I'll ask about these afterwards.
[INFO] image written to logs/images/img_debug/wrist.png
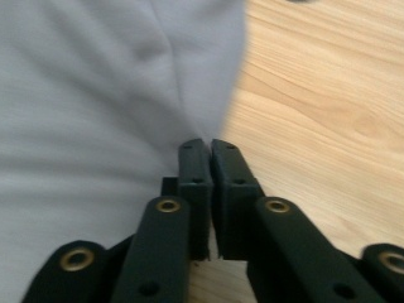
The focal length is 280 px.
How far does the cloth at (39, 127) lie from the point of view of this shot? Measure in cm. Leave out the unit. 10
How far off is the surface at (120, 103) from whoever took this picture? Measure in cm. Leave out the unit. 11
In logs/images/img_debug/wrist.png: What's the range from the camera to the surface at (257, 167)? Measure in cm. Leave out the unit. 13
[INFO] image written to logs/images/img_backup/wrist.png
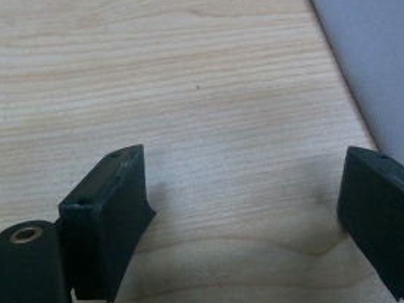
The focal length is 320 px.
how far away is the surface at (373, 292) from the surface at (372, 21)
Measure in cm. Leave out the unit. 11
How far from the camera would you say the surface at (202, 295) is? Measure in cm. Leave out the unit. 10
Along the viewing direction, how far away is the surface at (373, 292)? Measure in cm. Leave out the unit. 9
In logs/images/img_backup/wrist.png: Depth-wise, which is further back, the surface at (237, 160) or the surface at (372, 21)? surface at (372, 21)
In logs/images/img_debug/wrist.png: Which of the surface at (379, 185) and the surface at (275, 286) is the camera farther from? surface at (379, 185)
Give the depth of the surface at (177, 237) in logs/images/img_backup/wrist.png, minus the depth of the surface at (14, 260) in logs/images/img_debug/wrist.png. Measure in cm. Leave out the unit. 3
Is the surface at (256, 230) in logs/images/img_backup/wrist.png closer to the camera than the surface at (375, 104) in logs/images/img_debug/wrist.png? yes
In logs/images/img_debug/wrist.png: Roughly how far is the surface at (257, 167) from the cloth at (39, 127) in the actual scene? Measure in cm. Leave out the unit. 9
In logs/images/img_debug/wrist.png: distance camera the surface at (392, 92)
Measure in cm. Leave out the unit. 16
